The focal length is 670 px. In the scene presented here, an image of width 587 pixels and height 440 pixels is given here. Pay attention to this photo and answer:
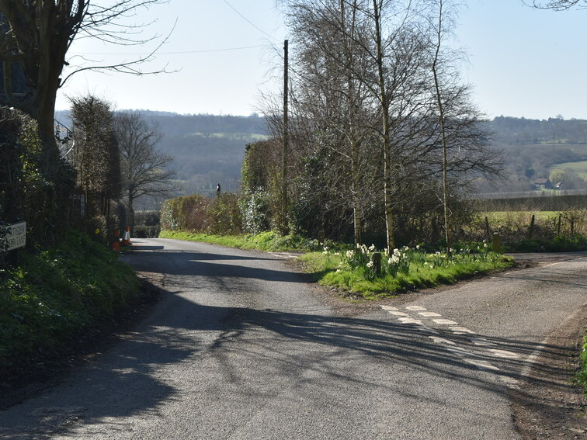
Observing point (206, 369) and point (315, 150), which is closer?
point (206, 369)

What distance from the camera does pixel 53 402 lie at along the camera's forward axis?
23.3ft

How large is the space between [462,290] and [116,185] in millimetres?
25416

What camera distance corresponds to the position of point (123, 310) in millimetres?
12854

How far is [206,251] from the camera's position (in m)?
31.0

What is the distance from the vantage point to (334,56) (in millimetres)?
17616

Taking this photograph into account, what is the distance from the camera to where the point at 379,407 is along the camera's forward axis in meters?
6.90

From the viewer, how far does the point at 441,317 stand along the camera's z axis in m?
12.1

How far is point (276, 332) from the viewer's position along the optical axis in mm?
10896

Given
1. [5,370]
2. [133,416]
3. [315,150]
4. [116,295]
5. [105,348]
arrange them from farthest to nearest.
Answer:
[315,150] → [116,295] → [105,348] → [5,370] → [133,416]

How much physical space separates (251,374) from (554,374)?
383cm

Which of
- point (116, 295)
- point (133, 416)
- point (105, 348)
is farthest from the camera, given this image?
point (116, 295)

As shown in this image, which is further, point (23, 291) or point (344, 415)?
point (23, 291)

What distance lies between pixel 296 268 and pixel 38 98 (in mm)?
9556

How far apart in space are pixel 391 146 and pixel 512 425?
60.5ft

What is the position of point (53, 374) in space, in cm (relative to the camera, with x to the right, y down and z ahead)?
(-295, 190, 834)

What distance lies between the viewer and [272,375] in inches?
322

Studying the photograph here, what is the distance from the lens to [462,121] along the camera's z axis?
25.8m

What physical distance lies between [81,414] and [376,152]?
17390 millimetres

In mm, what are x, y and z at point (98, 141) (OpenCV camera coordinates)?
(-9293, -3747, 32665)

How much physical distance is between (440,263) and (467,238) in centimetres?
1330

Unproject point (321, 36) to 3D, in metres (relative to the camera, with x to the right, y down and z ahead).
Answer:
(0.80, -5.24, 19.39)

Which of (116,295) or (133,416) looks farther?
(116,295)
